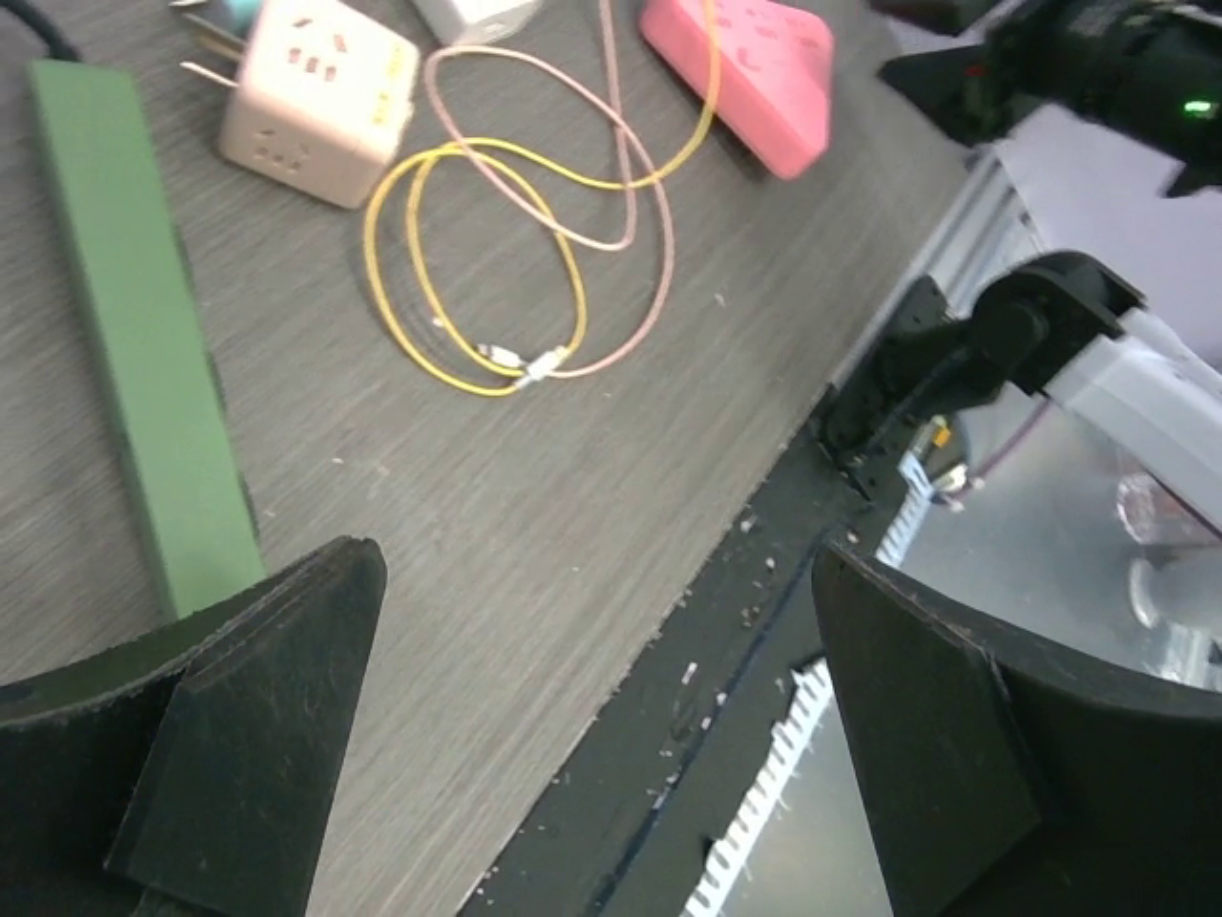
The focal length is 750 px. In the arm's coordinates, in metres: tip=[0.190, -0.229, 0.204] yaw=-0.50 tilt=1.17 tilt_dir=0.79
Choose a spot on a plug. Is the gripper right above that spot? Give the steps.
Plug: pixel (319, 100)
Where the gripper would land: (342, 590)
Gap right in the image ~ -0.036 m
Gap up in the image ~ 0.173 m
Image right, in the arm's axes = (cos(yaw), sin(yaw)) = (cos(-0.50), sin(-0.50)) = (0.878, -0.479)
Image up, in the arm's axes = (-sin(yaw), cos(yaw)) = (0.479, 0.878)
Move = gap right * image right + gap up * image up = -0.036 * (0.878, -0.479) + 0.173 * (0.479, 0.878) = (0.051, 0.169) m
Target = tip + move = (0.190, -0.229) + (0.051, 0.169) = (0.241, -0.060) m
Distance to move = sqrt(0.051**2 + 0.169**2) = 0.177 m
Lined up (within 0.02 m)? 0.177 >= 0.02, so no
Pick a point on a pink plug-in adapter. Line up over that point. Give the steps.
Pink plug-in adapter: pixel (774, 100)
Where the gripper would land: (342, 590)
Gap right in the image ~ 0.217 m
Gap up in the image ~ 0.289 m
Image right, in the arm's axes = (cos(yaw), sin(yaw)) = (cos(-0.50), sin(-0.50)) = (0.878, -0.479)
Image up, in the arm's axes = (-sin(yaw), cos(yaw)) = (0.479, 0.878)
Move = gap right * image right + gap up * image up = 0.217 * (0.878, -0.479) + 0.289 * (0.479, 0.878) = (0.329, 0.150) m
Target = tip + move = (0.190, -0.229) + (0.329, 0.150) = (0.519, -0.079) m
Distance to move = sqrt(0.329**2 + 0.150**2) = 0.362 m
Lined up before the move (within 0.02 m)? 0.362 >= 0.02, so no
